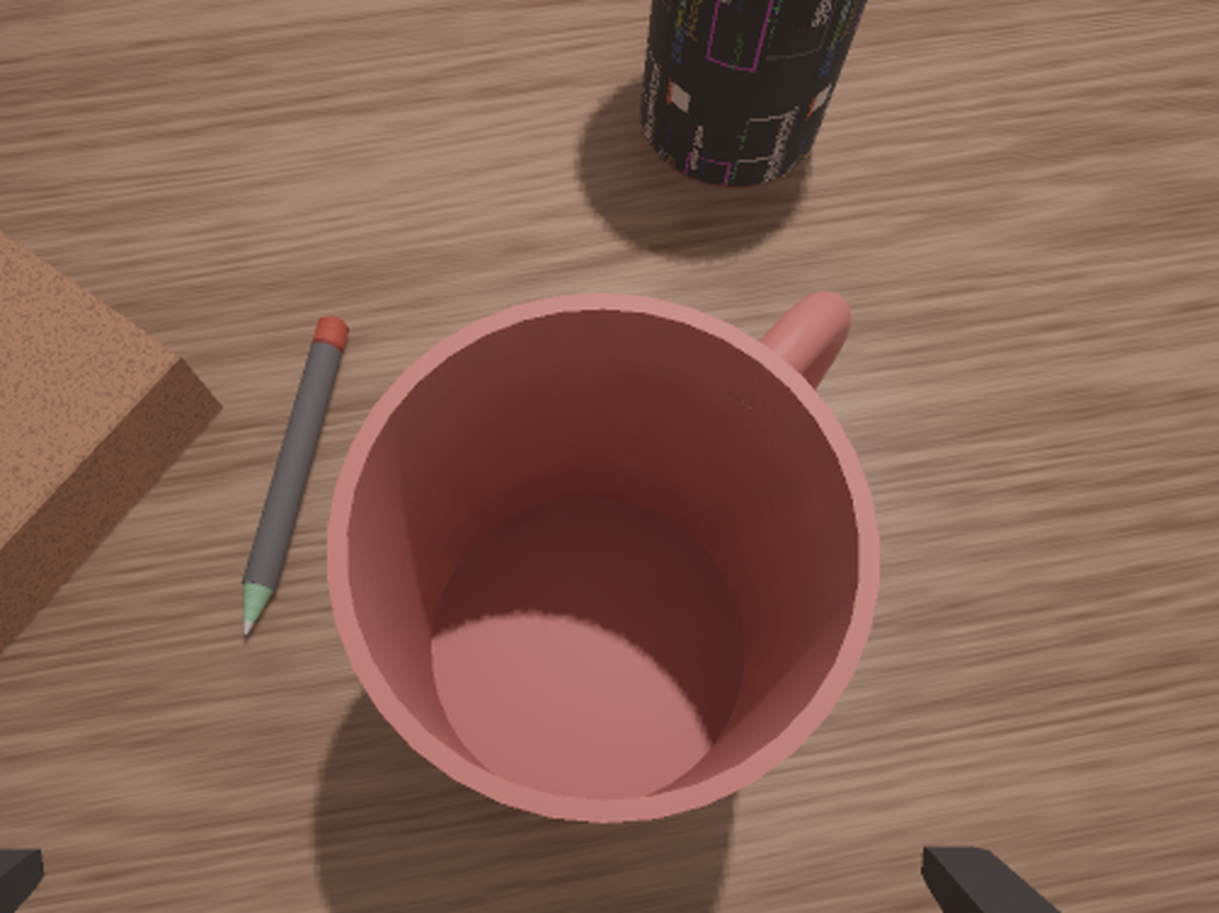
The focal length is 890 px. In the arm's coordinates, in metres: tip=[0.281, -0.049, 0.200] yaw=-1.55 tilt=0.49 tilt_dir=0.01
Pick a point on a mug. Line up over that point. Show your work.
Mug: at (607, 553)
Going straight down, the gripper lands at: (524, 837)
Offset right in the picture ~ 0.019 m
Offset up in the picture ~ 0.069 m
Picture right, in the arm's axes = (cos(yaw), sin(yaw)) = (cos(-1.55), sin(-1.55)) = (0.021, -1.000)
Picture up, in the arm's axes = (-sin(yaw), cos(yaw)) = (1.000, 0.021)
Move = offset right * picture right + offset up * picture up = 0.019 * (0.021, -1.000) + 0.069 * (1.000, 0.021) = (0.069, -0.018) m
New position = tip + move = (0.281, -0.049) + (0.069, -0.018) = (0.350, -0.067) m
Distance to move = sqrt(0.069**2 + (-0.018)**2) = 0.071 m
Lined up before moving (within 0.02 m)? 0.071 >= 0.02, so no
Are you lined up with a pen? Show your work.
Pen: at (294, 466)
Going straight down, the gripper lands at: (524, 837)
Offset right in the picture ~ -0.059 m
Offset up in the picture ~ 0.090 m
Picture right, in the arm's axes = (cos(yaw), sin(yaw)) = (cos(-1.55), sin(-1.55)) = (0.021, -1.000)
Picture up, in the arm's axes = (-sin(yaw), cos(yaw)) = (1.000, 0.021)
Move = offset right * picture right + offset up * picture up = -0.059 * (0.021, -1.000) + 0.090 * (1.000, 0.021) = (0.089, 0.061) m
New position = tip + move = (0.281, -0.049) + (0.089, 0.061) = (0.370, 0.012) m
Distance to move = sqrt(0.089**2 + 0.061**2) = 0.108 m
Lined up (within 0.02 m)? 0.108 >= 0.02, so no
